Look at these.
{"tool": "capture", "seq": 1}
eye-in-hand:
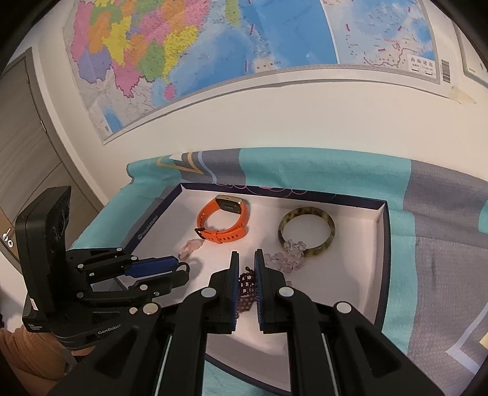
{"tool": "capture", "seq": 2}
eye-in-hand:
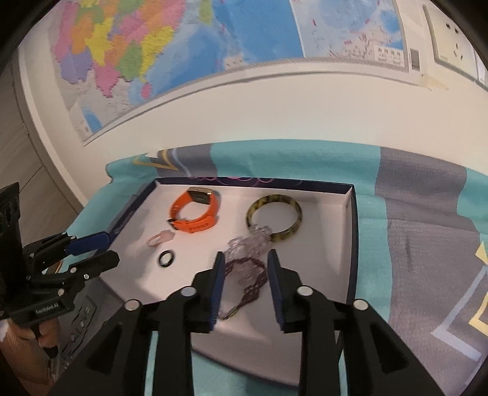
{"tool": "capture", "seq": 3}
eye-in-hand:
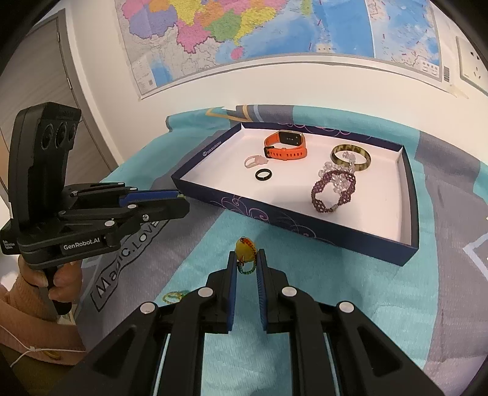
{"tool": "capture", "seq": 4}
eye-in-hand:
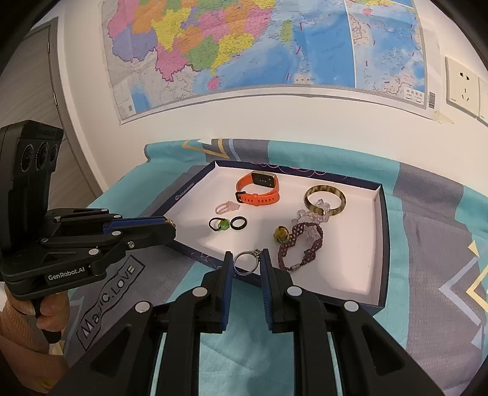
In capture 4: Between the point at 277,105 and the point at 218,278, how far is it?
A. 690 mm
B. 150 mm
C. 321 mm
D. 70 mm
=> C
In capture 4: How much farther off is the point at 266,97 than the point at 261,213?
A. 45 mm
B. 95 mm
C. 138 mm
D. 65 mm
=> A
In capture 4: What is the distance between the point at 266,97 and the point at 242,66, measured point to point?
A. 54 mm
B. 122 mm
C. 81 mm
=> C
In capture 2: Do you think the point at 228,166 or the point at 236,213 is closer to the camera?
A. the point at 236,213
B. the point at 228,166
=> A
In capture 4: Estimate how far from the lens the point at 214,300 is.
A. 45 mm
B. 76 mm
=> B
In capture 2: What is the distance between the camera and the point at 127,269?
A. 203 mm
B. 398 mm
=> A
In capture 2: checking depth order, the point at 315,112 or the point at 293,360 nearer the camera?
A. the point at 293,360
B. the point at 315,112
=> A
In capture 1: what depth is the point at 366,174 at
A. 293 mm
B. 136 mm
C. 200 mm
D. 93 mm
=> C
